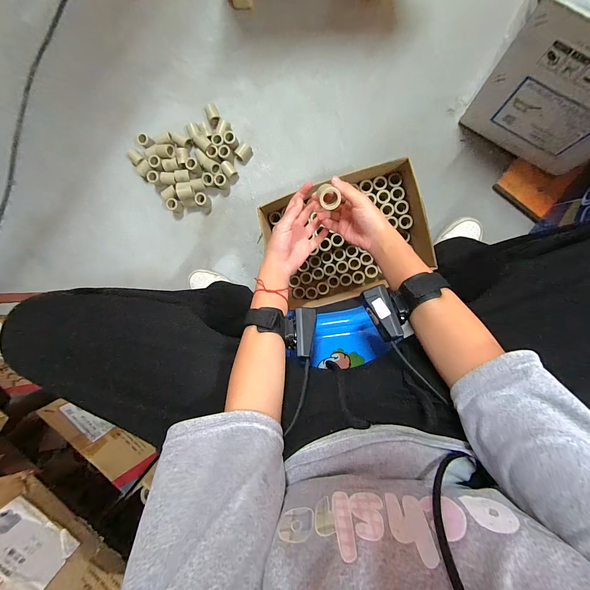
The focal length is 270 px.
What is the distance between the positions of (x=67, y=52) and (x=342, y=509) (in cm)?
105.1

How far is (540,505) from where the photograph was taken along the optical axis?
192mm

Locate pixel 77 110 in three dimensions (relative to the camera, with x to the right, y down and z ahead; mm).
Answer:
(-522, -443, 649)

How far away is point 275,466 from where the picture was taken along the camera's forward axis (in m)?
0.250

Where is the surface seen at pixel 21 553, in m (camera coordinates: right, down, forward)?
(-0.280, 0.265, 0.276)

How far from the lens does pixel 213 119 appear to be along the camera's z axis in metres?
0.624

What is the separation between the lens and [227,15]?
60.8 centimetres

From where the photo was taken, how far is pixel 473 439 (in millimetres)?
254

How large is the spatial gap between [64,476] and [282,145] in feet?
2.581

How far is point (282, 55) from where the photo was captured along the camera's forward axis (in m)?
0.604

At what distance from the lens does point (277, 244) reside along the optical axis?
1.271 feet

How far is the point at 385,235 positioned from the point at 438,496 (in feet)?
0.912

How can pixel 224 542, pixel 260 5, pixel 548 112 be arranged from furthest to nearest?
pixel 260 5 > pixel 548 112 > pixel 224 542

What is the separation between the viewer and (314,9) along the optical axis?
584mm

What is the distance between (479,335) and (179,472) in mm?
314

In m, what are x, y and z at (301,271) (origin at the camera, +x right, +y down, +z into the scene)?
(0.015, -0.054, 0.618)

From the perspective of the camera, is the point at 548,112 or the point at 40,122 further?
the point at 40,122

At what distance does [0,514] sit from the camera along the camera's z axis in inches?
11.32

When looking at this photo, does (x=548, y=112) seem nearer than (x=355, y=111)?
Yes

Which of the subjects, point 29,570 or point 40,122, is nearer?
point 29,570

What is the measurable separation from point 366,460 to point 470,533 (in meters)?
0.095

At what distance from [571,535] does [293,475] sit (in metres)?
0.200

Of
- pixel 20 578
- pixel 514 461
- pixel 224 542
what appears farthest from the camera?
pixel 20 578
